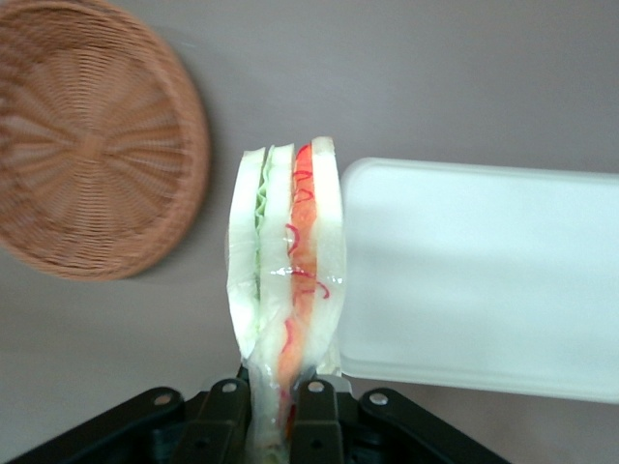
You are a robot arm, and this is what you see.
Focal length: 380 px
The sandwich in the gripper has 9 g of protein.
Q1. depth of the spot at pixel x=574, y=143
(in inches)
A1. 15.9

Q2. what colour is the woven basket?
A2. The woven basket is brown.

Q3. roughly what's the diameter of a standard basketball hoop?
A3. A standard basketball hoop is about 45 cm (18 inches) across.

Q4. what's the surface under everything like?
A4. A plain grey surface.

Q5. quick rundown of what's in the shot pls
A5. A black gripper is holding a wrapped sandwich with white bread and a green and orange-red filling. A round woven basket is on the left and a white rectangular tray is on the right.

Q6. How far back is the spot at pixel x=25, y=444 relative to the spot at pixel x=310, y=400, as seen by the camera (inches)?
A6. 16.7

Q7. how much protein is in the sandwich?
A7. The sandwich has 9 g of protein.

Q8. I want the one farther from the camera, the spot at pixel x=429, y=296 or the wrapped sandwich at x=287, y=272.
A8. spot at pixel x=429, y=296

